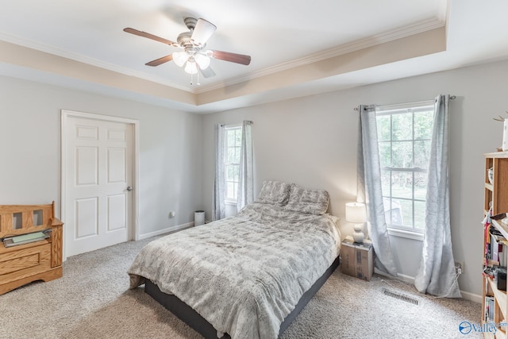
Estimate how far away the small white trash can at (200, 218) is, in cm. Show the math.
Endpoints: (199, 210), (199, 225)
Actual size: about 31.5 cm
Size in pixels = 225 - 210 = 15 px
Focal length: about 230 px
Distance = focal length * actual size / size in pixels = 230 * 31.5 / 15 = 483.0 cm
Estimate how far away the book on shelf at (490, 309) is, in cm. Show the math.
Endpoints: (489, 296), (489, 322)
Actual size: about 20.0 cm
Size in pixels = 322 - 296 = 26 px
Distance = focal length * actual size / size in pixels = 230 * 20.0 / 26 = 176.9 cm
